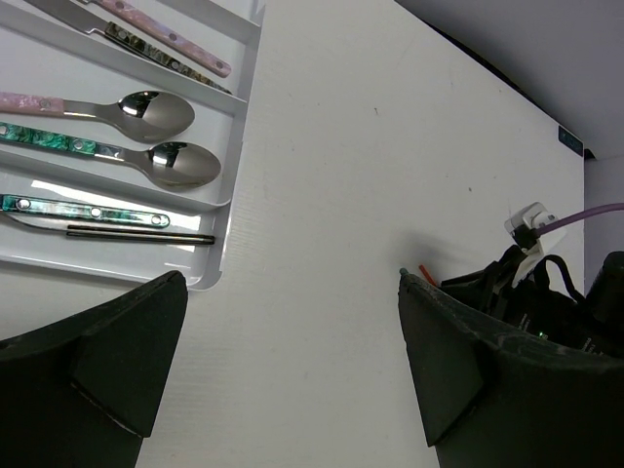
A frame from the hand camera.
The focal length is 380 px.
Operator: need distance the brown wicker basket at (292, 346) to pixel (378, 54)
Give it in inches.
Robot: I can't tell, because I don't see any brown wicker basket.
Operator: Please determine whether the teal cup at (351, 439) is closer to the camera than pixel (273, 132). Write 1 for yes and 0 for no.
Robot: I don't see any teal cup in this image.
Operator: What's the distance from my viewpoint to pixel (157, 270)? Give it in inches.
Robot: Pixel (157, 270) sits about 12.8 inches away.
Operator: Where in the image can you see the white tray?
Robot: (235, 186)
